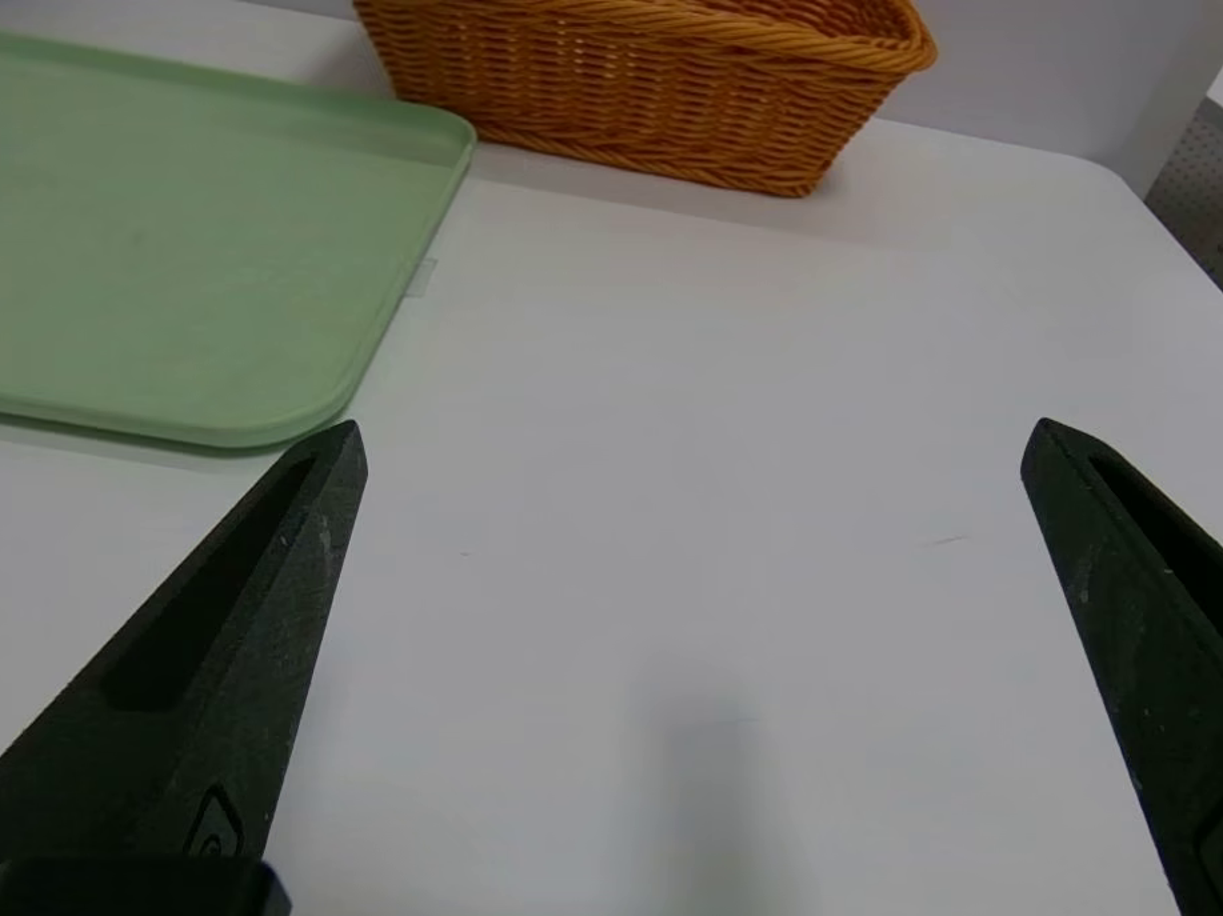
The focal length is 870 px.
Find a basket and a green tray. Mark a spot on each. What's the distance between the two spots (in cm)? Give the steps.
Basket: at (712, 91), depth ≈ 40.8 cm
Green tray: at (91, 238), depth ≈ 32.7 cm
Offset in the image plane ≈ 26.2 cm
Depth offset = 40.8 − 32.7 = 8.1 cm
Total distance = √(offset in the image plane² + depth offset²) = √(26.2² + 8.1²) = 27.4 cm
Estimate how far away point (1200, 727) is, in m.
0.079
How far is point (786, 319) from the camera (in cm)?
36.7
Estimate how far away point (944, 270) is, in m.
0.426
